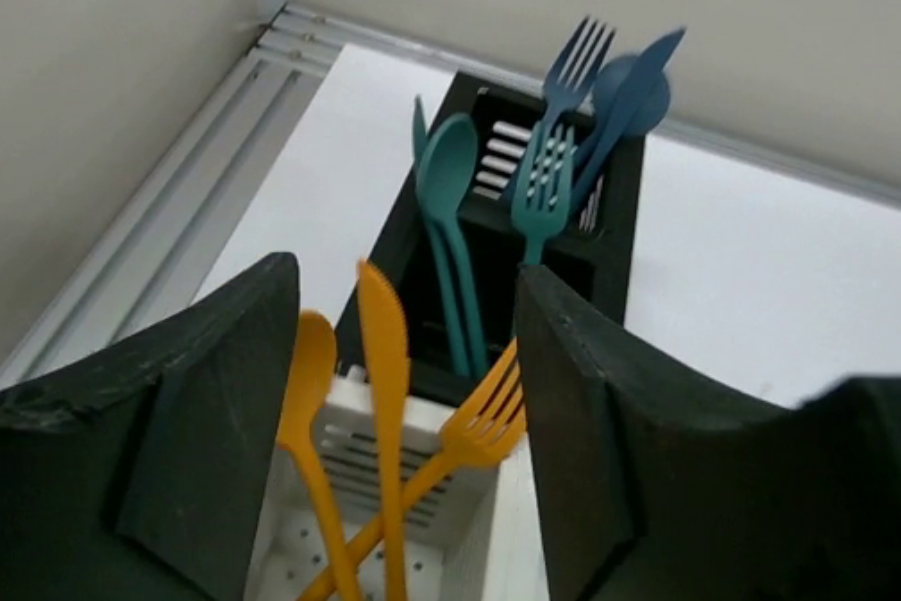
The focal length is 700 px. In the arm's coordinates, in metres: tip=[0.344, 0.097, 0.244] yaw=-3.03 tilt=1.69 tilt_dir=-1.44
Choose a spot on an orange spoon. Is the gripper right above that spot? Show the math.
Orange spoon: pixel (313, 358)
Spot straight below the gripper: (345, 508)
Gap right in the picture ≈ -0.017 m
Gap up in the picture ≈ 0.027 m
Picture right, in the arm's axes = (cos(yaw), sin(yaw)) = (cos(-3.03), sin(-3.03)) = (-0.994, -0.111)
Picture up, in the arm's axes = (-sin(yaw), cos(yaw)) = (0.111, -0.994)
Move = gap right × picture right + gap up × picture up = -0.017 × (-0.994, -0.111) + 0.027 × (0.111, -0.994) = (0.020, -0.025) m
Goal = tip + move = (0.344, 0.097) + (0.020, -0.025) = (0.364, 0.072) m
Length of the move = √(0.020² + (-0.025)²) = 0.032 m
Lined up (within 0.02 m)? 0.032 ≥ 0.02, so no
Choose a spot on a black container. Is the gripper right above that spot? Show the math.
Black container: pixel (592, 256)
Spot straight below the gripper: (345, 508)
Gap right in the picture ≈ 0.094 m
Gap up in the picture ≈ 0.106 m
Picture right, in the arm's axes = (cos(yaw), sin(yaw)) = (cos(-3.03), sin(-3.03)) = (-0.994, -0.111)
Picture up, in the arm's axes = (-sin(yaw), cos(yaw)) = (0.111, -0.994)
Move = gap right × picture right + gap up × picture up = 0.094 × (-0.994, -0.111) + 0.106 × (0.111, -0.994) = (-0.082, -0.116) m
Goal = tip + move = (0.344, 0.097) + (-0.082, -0.116) = (0.262, -0.019) m
Length of the move = √((-0.082)² + (-0.116)²) = 0.142 m
Lined up (within 0.02 m)? 0.142 ≥ 0.02, so no
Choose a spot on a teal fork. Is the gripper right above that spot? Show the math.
Teal fork: pixel (540, 206)
Spot straight below the gripper: (345, 508)
Gap right in the picture ≈ 0.065 m
Gap up in the picture ≈ 0.110 m
Picture right, in the arm's axes = (cos(yaw), sin(yaw)) = (cos(-3.03), sin(-3.03)) = (-0.994, -0.111)
Picture up, in the arm's axes = (-sin(yaw), cos(yaw)) = (0.111, -0.994)
Move = gap right × picture right + gap up × picture up = 0.065 × (-0.994, -0.111) + 0.110 × (0.111, -0.994) = (-0.052, -0.117) m
Goal = tip + move = (0.344, 0.097) + (-0.052, -0.117) = (0.292, -0.020) m
Length of the move = √((-0.052)² + (-0.117)²) = 0.128 m
Lined up (within 0.02 m)? 0.128 ≥ 0.02, so no
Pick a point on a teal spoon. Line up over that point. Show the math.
Teal spoon: pixel (444, 174)
Spot straight below the gripper: (345, 508)
Gap right in the picture ≈ 0.024 m
Gap up in the picture ≈ 0.119 m
Picture right, in the arm's axes = (cos(yaw), sin(yaw)) = (cos(-3.03), sin(-3.03)) = (-0.994, -0.111)
Picture up, in the arm's axes = (-sin(yaw), cos(yaw)) = (0.111, -0.994)
Move = gap right × picture right + gap up × picture up = 0.024 × (-0.994, -0.111) + 0.119 × (0.111, -0.994) = (-0.011, -0.121) m
Goal = tip + move = (0.344, 0.097) + (-0.011, -0.121) = (0.333, -0.024) m
Length of the move = √((-0.011)² + (-0.121)²) = 0.121 m
Lined up to begin with (within 0.02 m)? 0.121 ≥ 0.02, so no
